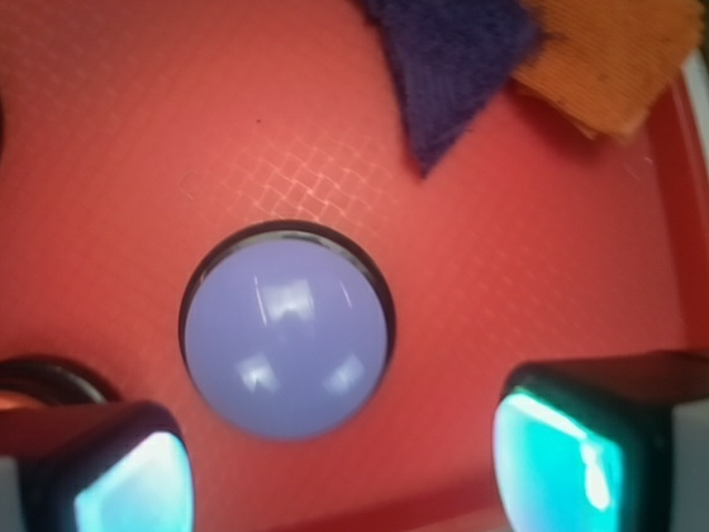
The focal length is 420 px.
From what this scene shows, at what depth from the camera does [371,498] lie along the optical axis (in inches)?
7.02

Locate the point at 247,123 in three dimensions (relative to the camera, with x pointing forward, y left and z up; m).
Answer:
(0.170, 0.044, 0.058)

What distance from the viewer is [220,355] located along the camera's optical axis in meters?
0.14

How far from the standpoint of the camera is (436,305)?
0.18m

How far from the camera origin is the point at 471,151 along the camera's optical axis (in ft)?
0.59

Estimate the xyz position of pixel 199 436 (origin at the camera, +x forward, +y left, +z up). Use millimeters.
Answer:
(169, 65, -71)

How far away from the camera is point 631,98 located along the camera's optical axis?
0.16 meters

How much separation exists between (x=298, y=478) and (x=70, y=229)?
0.14 meters

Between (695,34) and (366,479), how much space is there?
22.8 cm

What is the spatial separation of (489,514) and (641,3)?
0.715ft

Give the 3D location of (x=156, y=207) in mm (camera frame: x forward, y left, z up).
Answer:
(166, 80, 24)

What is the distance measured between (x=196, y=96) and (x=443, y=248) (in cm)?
12.0

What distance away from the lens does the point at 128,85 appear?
16.5cm

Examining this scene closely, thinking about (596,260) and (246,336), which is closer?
(246,336)

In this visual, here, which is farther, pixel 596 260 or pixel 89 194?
pixel 596 260

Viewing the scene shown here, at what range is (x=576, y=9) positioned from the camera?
0.16m

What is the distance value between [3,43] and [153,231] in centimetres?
10.6

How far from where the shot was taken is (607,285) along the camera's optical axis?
191 millimetres

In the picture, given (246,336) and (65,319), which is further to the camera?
(65,319)

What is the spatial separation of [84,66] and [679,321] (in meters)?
0.29

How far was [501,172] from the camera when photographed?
182 mm
